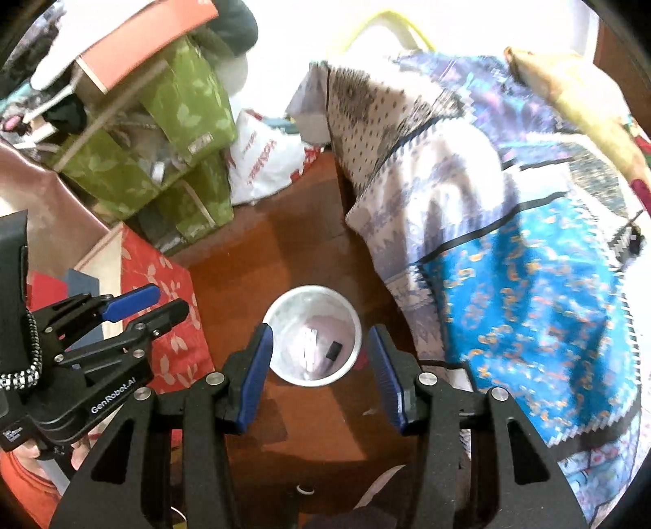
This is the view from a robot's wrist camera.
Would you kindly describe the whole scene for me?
A cluttered space is seen from above, with a round white container holding a few small items on a reddish-brown surface. Patterned fabric is draped on the right, while green storage boxes and a white plastic bag sit at the upper left. Black gripper parts with blue pads are in the foreground.
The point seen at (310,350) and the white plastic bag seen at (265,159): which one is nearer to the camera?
the point seen at (310,350)
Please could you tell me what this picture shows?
It shows a black and blue gripper above a round white container, surrounded by patterned fabric, green boxes and other household clutter.
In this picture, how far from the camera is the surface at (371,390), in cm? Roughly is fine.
55 cm
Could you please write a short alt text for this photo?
Black gripper jaws with blue tips reach toward a white container on a brown floor in a cluttered room.
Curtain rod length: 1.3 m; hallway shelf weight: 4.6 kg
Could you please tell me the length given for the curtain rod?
The curtain rod's length is given as 1.3 m.
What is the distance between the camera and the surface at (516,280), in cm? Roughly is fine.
17 cm
